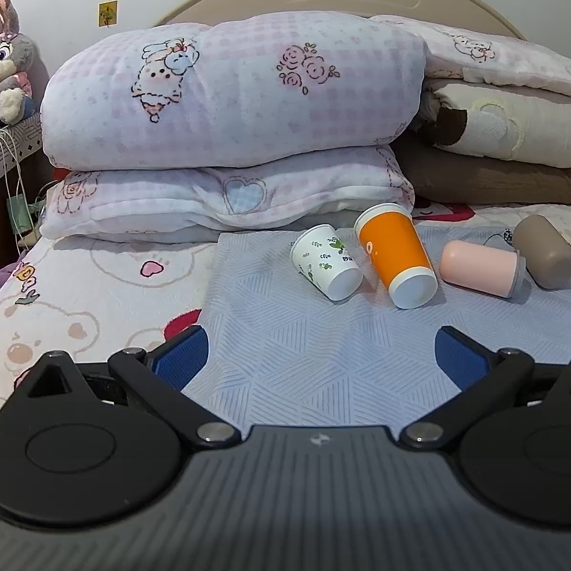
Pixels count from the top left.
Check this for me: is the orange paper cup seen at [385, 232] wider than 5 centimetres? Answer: Yep
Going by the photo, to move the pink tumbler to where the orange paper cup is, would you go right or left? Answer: Left
